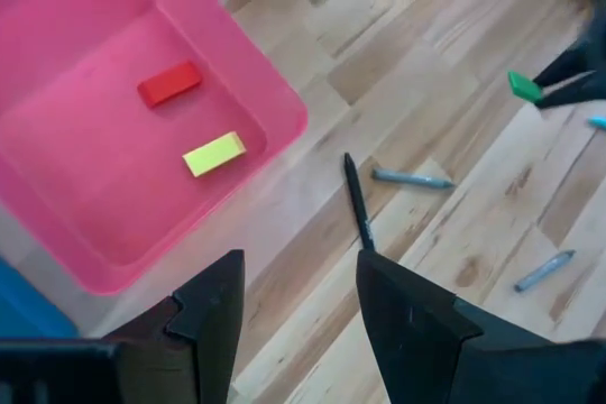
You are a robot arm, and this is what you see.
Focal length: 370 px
1. In the picture from the camera on the wrist, what's the up/down difference between the red eraser @ (177,79) and the gripper's direction line?
A) down by 5.1 cm
B) up by 5.1 cm
B) up by 5.1 cm
2. Hey, is the yellow eraser @ (222,149) within 16 cm of your fingertips right now?
A) Yes
B) No
B) No
3. how do i move the hand so it points straight at the small green eraser @ (526,90), left/right and up/down
A) left by 20.8 cm and down by 4.3 cm
B) left by 20.8 cm and up by 4.3 cm
C) right by 20.8 cm and down by 4.3 cm
D) right by 20.8 cm and up by 4.3 cm
D) right by 20.8 cm and up by 4.3 cm
4. Shift the hand to face the pink bin @ (30,66): how much over and up or down?
A) right by 19.8 cm and down by 6.1 cm
B) left by 19.8 cm and down by 6.1 cm
C) right by 19.8 cm and up by 6.1 cm
D) left by 19.8 cm and up by 6.1 cm
D) left by 19.8 cm and up by 6.1 cm
